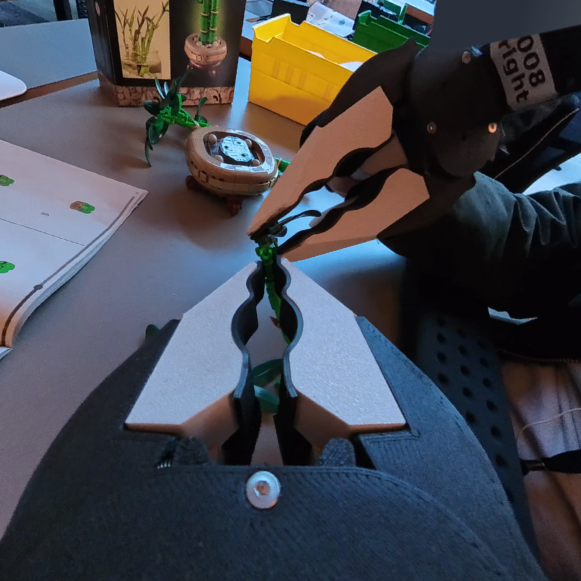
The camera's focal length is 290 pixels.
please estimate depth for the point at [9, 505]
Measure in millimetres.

It's about 136mm away.

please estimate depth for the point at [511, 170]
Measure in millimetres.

It's about 1093mm away.

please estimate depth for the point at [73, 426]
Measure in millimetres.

It's about 61mm away.

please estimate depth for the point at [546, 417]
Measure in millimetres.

It's about 279mm away.

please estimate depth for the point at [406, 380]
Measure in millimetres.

It's about 77mm away.

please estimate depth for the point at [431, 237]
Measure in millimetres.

It's about 293mm away.

